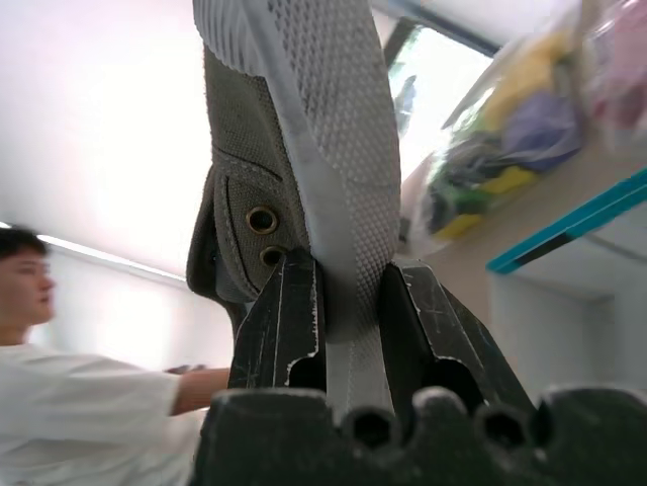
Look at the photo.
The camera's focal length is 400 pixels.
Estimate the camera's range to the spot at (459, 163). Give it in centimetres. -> 43.5 centimetres
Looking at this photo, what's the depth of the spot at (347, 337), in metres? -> 0.095 metres
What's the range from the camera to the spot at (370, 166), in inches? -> 3.1 inches
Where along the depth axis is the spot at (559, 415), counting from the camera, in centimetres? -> 5.7 centimetres
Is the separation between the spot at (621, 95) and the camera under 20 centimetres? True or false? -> False
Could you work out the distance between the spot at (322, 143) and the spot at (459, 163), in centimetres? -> 39.7 centimetres
